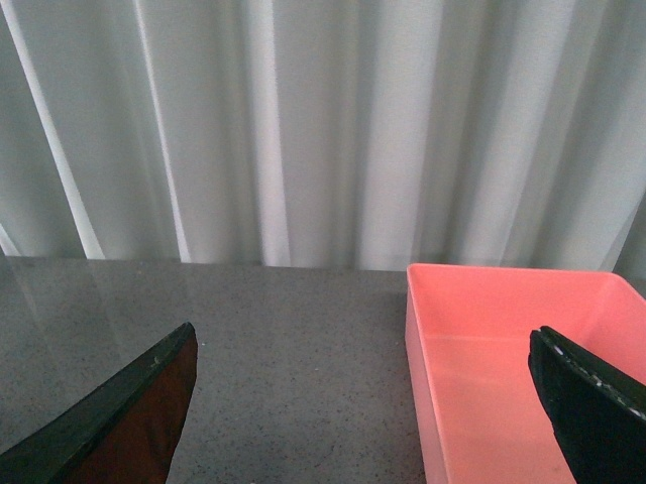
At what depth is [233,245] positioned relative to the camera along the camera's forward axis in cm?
70.8

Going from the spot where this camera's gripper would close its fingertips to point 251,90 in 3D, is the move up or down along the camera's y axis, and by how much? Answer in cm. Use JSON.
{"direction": "up", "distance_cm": 24.1}

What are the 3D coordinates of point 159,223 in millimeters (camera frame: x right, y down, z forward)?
(-289, -42, 708)

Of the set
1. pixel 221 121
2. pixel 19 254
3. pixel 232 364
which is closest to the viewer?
pixel 232 364

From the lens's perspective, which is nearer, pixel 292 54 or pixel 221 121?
pixel 292 54

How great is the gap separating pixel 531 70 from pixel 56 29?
2.016 feet

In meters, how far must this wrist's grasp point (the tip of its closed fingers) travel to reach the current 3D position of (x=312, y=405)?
0.370

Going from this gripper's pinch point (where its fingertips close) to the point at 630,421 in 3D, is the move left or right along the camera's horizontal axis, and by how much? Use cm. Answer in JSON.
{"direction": "right", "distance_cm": 4.6}

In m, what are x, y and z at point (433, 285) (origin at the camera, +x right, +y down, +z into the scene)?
(0.139, 0.049, 0.506)

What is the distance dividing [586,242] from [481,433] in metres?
0.397

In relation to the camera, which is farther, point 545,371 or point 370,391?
point 370,391

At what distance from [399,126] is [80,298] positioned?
0.535m

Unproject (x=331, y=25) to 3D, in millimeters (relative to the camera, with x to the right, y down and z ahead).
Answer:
(11, -284, 512)

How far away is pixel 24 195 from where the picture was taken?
652 mm

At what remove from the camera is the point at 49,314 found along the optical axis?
570 mm

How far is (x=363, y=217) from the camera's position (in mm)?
655

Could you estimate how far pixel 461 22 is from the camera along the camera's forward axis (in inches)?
19.88

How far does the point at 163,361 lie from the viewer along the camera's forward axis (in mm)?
83

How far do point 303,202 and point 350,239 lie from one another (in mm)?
122

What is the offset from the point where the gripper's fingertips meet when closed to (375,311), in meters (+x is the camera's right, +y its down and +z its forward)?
(0.069, 0.071, 0.485)

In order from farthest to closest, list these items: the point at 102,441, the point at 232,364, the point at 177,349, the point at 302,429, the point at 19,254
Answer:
1. the point at 19,254
2. the point at 232,364
3. the point at 302,429
4. the point at 177,349
5. the point at 102,441

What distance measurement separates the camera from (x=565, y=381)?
0.085m

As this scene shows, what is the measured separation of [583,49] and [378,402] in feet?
1.662

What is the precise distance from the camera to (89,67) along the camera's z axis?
55.0 centimetres

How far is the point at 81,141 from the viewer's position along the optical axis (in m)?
0.589

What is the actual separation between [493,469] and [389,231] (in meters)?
0.369

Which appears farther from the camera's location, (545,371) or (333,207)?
(333,207)
